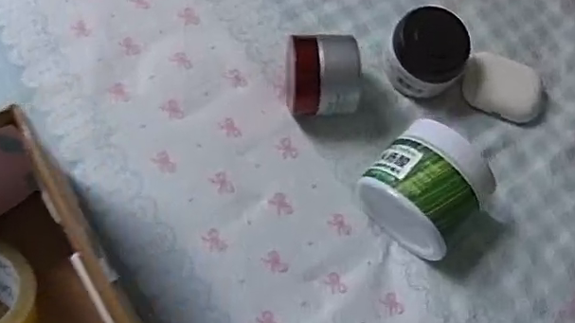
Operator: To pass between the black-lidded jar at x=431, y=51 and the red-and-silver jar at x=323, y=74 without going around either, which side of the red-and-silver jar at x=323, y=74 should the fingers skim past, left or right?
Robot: right
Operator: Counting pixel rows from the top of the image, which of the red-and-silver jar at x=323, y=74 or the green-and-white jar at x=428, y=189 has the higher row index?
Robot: the green-and-white jar
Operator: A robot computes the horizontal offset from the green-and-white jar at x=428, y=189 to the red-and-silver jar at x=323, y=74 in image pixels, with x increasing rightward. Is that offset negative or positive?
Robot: negative
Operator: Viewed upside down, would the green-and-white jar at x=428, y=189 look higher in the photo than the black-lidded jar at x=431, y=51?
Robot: yes
